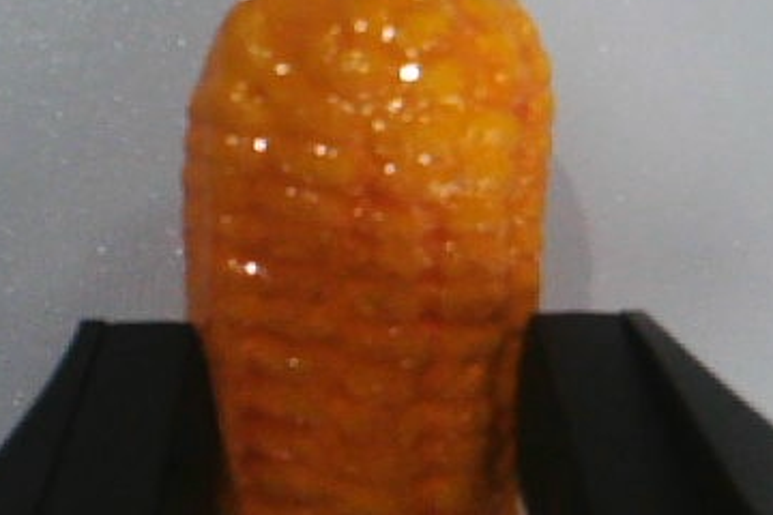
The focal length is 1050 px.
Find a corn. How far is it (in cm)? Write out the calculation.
Position in the image: (366, 170)
Opposite edges: (190, 289), (537, 289)
Size in pixels = 537 - 190 = 347 px
Real size: about 3.7 cm
Distance from the camera = focal length * real size / size in pixels = 1050 * 3.7 / 347 = 11.2 cm
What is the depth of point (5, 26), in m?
0.16
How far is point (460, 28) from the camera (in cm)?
10.8
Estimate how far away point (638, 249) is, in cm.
15.8
